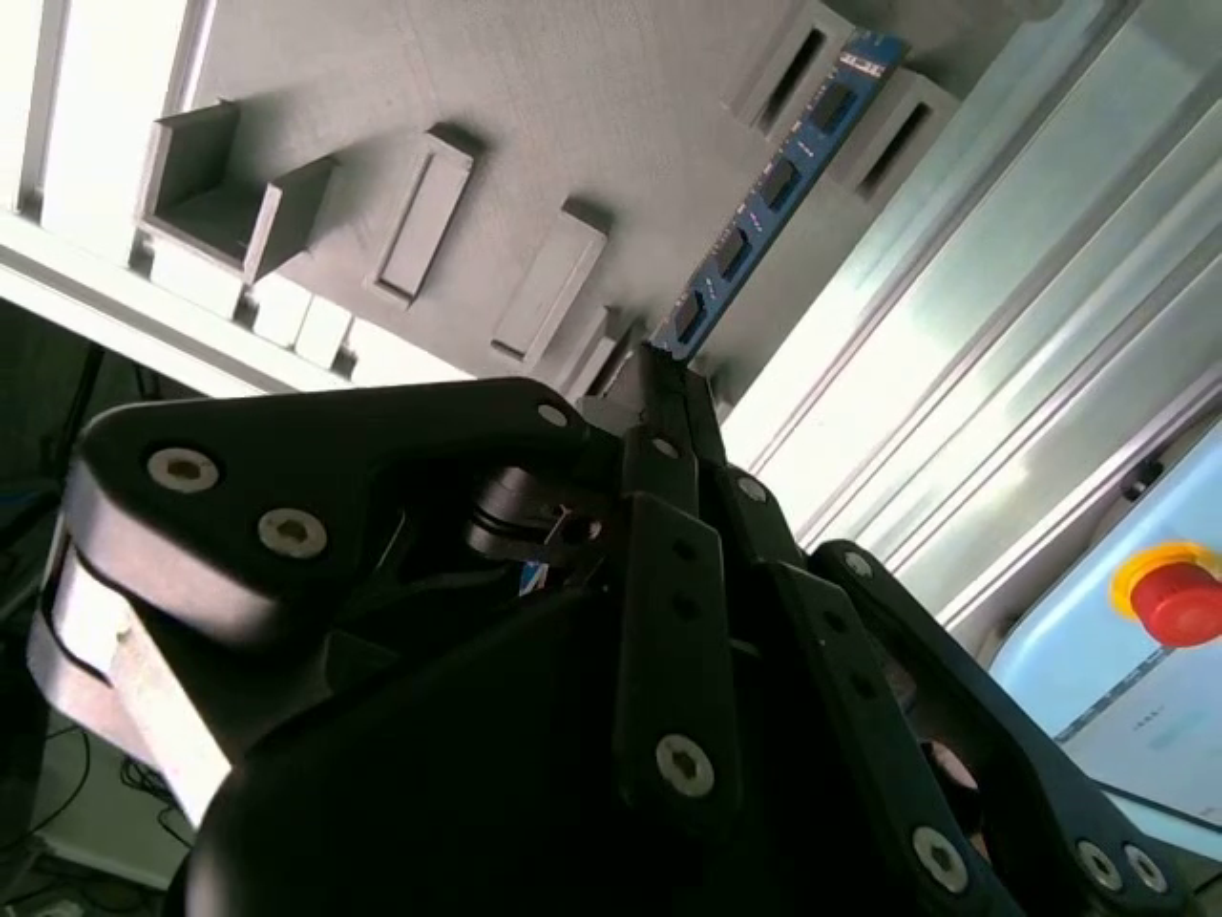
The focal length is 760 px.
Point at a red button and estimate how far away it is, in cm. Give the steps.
Pixel: (1177, 600)
Edge pixels: (1176, 564), (1176, 646)
Size in pixels = 646 − 564 = 82 px
Physical size ≈ 2.9 cm
Depth = focal length × physical size ÷ size in pixels = 760 × 2.9 ÷ 82 = 26.9 cm
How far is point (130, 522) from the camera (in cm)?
6.6
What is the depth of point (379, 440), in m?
0.090
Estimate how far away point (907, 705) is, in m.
0.105
